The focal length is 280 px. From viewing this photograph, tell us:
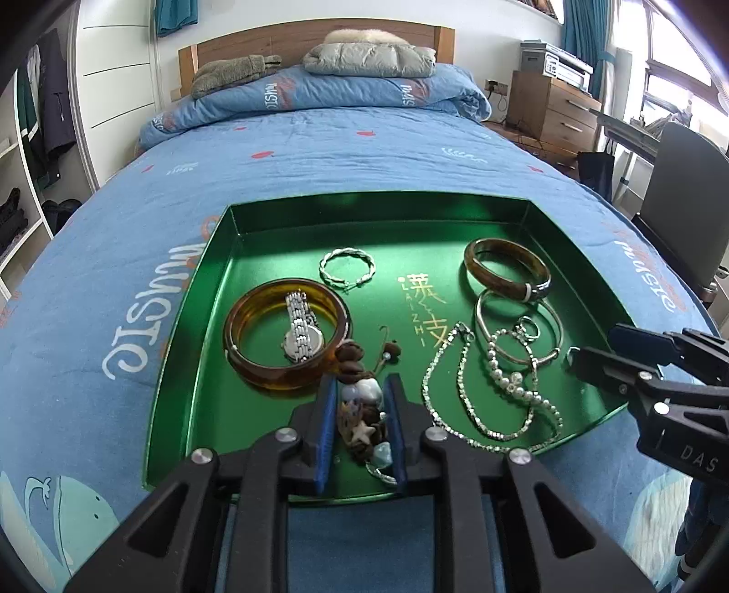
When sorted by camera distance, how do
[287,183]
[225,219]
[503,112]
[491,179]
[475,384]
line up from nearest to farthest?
[475,384] < [225,219] < [287,183] < [491,179] < [503,112]

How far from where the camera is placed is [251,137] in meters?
0.56

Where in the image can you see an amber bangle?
(241,345)

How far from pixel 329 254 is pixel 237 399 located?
0.12 meters

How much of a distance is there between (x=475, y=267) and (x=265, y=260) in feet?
0.52

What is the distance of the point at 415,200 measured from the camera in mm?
233

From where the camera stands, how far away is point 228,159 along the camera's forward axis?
0.43m

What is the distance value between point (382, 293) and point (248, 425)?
0.384ft

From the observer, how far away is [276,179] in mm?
337

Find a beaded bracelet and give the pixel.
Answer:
[365, 397]

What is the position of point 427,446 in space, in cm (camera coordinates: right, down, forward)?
(1.9, 4.1, 7.3)

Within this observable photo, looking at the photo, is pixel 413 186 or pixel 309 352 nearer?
pixel 309 352

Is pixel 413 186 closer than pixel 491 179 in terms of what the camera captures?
Yes

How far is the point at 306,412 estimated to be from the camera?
0.10 meters

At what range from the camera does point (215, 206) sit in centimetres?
28.7

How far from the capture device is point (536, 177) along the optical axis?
432 mm

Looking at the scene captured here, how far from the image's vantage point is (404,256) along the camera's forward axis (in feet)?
0.70

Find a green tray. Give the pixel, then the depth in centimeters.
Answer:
[219, 255], 18.9 centimeters

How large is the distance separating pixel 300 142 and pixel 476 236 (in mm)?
430

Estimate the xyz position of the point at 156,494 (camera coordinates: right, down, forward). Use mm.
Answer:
(-54, 49, 46)
